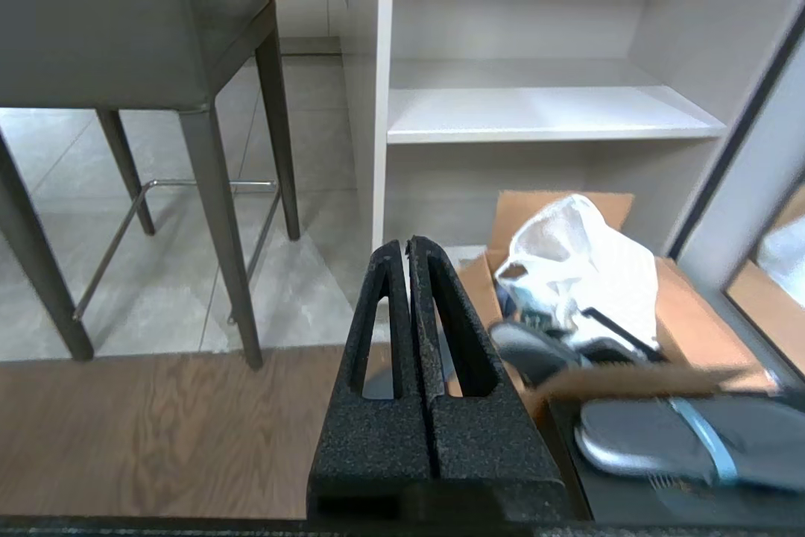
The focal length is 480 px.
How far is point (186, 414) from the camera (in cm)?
87.1
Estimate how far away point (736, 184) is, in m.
0.788
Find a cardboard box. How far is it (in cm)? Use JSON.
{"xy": [702, 345], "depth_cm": 73.2}
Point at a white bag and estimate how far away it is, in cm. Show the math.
Pixel: (576, 267)
Opposite edges: (522, 226), (656, 341)
Apparent span = sqrt((656 - 522)**2 + (341 - 226)**2) = 177 px
Real span ~ 27.1 cm
Depth = focal length * real span / apparent span = 480 * 27.1 / 177 = 73.5 cm
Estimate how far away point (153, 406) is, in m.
0.880
